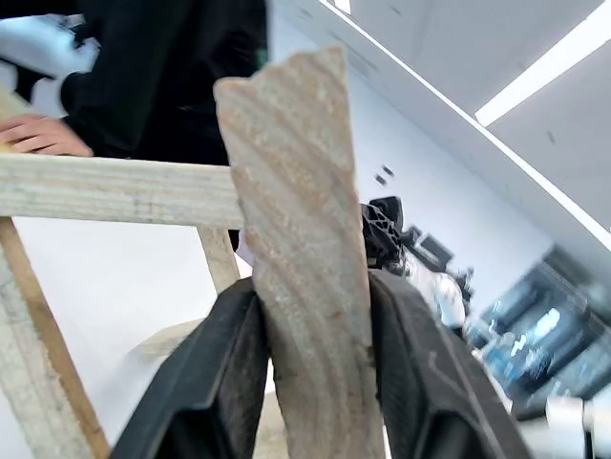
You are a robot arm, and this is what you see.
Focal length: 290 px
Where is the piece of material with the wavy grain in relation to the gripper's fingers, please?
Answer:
It is between the gripper's two dark fingers.
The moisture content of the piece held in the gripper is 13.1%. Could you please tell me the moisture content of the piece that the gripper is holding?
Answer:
13.1%
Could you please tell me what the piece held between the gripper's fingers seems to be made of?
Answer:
Wood
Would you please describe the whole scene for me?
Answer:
A dark gripper reaches into a bright indoor space, with pale wooden pieces close to the camera. Someone in dark clothing is at the upper left with a hand near the wood. The background is blurred and tilted, with white walls and bright ceiling lights.
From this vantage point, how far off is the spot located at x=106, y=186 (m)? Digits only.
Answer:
0.092
